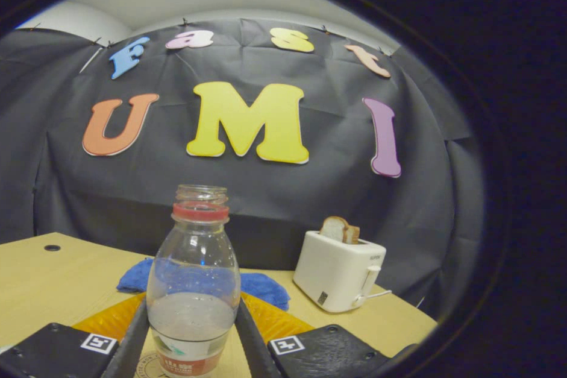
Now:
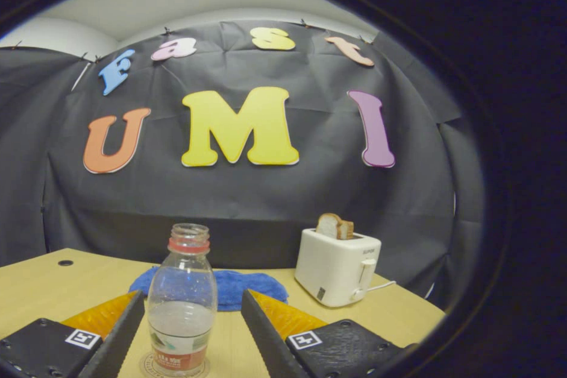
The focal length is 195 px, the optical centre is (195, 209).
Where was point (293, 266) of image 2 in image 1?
[292, 268]
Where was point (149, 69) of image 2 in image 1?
[162, 57]
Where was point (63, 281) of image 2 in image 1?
[48, 268]
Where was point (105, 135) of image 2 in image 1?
[108, 118]
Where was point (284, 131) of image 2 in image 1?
[296, 129]
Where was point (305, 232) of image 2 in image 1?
[308, 234]
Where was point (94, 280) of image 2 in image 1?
[82, 269]
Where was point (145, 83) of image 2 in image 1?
[156, 70]
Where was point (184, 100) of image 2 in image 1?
[196, 89]
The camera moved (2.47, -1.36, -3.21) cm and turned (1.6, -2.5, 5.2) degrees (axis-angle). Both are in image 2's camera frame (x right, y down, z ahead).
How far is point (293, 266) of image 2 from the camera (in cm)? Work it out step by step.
Same point in image 1: (292, 268)
Lens distortion: too large to triangulate
Estimated depth ≈ 53.8 cm
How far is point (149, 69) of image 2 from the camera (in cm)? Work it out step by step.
Same point in image 1: (162, 57)
Lens distortion: too large to triangulate
Estimated depth ≈ 71.2 cm
